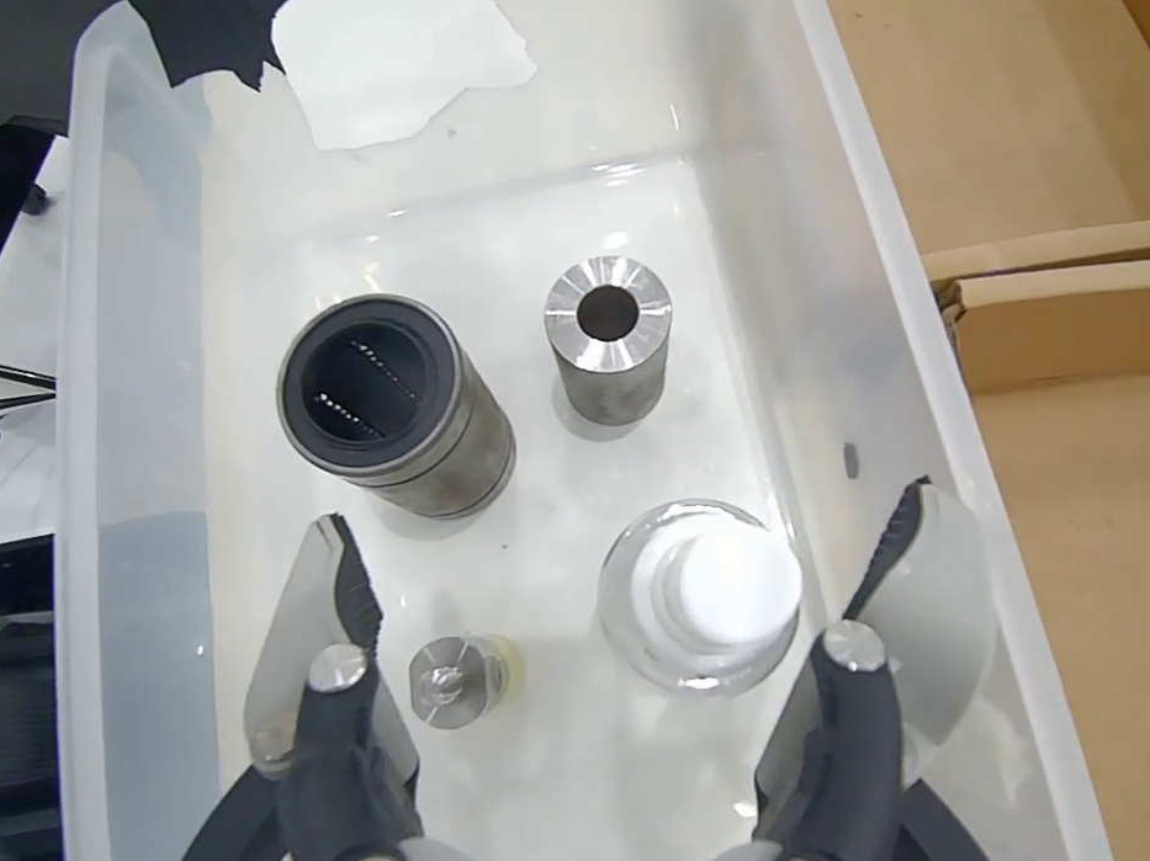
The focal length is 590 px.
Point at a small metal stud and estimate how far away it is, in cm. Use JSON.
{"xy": [452, 679], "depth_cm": 16.3}
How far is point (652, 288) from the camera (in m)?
0.18
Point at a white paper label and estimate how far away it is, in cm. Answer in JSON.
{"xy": [403, 58], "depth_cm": 18.3}
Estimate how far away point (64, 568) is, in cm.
12.1
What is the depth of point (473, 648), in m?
0.17
